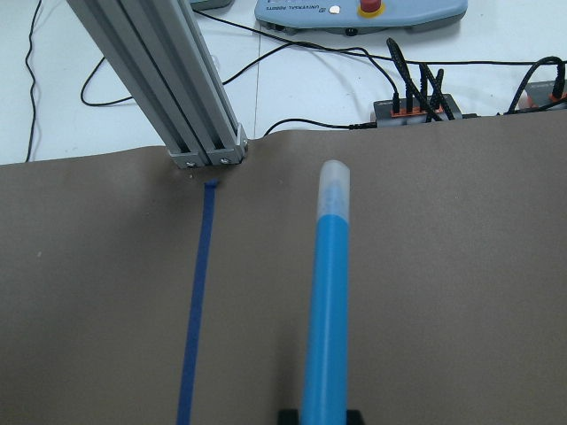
**Range to the point at column 517, row 336 in cm?**
About 28.2 cm

**I'd like to know which is nearer the camera: the point at column 58, row 307 or the point at column 292, row 119.**
The point at column 58, row 307

**Which has the larger distance to the camera, the point at column 462, row 117 or the point at column 286, row 50?**
The point at column 286, row 50

**Estimate how far from the lens the point at column 112, row 200 is. (in cm)**
About 39.7 cm

**Tell me if the point at column 338, row 336 is beyond 20 cm from the camera. Write 1 for yes and 0 for no.**
0

